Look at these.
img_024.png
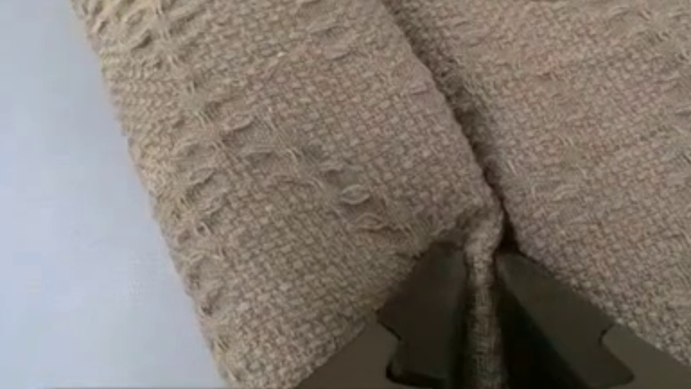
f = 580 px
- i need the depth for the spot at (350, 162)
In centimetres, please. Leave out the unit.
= 10.8
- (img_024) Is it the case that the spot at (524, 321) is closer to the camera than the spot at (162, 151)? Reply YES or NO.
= YES
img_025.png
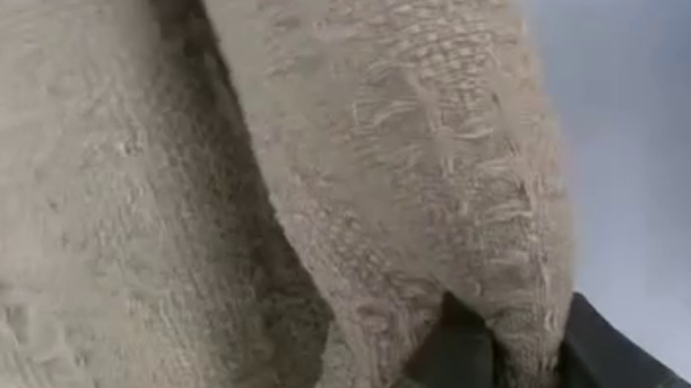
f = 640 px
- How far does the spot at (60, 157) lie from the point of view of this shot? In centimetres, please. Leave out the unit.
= 11.9
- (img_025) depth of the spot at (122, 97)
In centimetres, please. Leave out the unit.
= 11.9
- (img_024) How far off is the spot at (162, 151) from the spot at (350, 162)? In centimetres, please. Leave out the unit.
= 3.7
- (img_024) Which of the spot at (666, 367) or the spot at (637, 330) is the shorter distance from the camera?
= spot at (666, 367)
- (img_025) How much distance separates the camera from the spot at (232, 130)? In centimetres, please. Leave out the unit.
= 12.4
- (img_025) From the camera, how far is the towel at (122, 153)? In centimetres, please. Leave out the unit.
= 12.0
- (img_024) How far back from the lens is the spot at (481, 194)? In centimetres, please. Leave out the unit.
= 10.9
